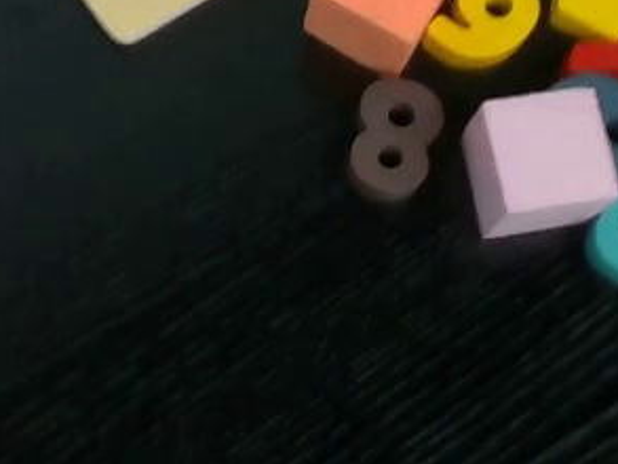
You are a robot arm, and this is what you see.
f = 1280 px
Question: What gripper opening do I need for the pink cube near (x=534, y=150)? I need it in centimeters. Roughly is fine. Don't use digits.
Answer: five centimetres

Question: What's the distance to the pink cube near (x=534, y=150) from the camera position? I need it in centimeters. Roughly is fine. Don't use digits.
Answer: thirty-nine centimetres

